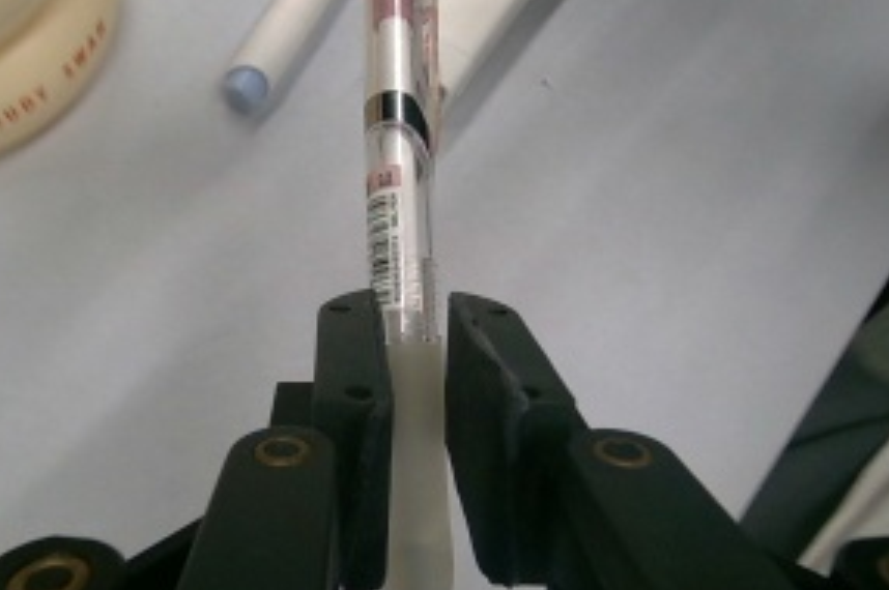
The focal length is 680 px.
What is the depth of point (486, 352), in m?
0.089
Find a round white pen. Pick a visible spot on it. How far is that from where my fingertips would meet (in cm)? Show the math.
Where the fingertips would meet: pixel (426, 356), depth ≈ 11.2 cm
Round white pen: pixel (287, 26), depth ≈ 18.3 cm
Forward = object depth - fingertip depth = 18.3 - 11.2 = 7.1 cm
Right of the fingertips ≈ -3.1 cm
Down from the fingertips ≈ -8.9 cm
Straight-line distance = sqrt(forward^2 + right^2 + down^2) = sqrt(7.1^2 + (-3.1)^2 + (-8.9)^2) = 11.8 cm
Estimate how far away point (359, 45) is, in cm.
19.8
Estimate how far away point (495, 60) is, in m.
0.204
